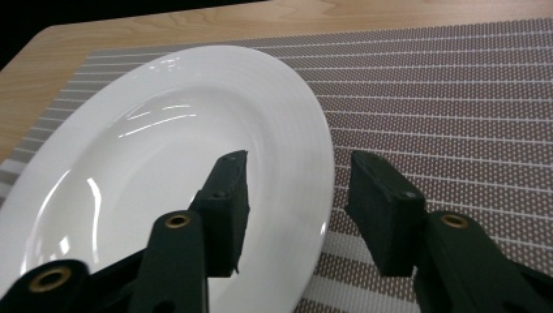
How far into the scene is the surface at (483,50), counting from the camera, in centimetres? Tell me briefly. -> The depth of the surface at (483,50) is 17.0 cm.
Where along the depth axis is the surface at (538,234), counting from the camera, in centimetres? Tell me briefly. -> From where the picture was taken, the surface at (538,234) is about 11.8 cm away.
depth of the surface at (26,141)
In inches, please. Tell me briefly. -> The surface at (26,141) appears at a camera distance of 11.1 in.
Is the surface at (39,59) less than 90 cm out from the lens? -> Yes
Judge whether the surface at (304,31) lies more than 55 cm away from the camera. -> No
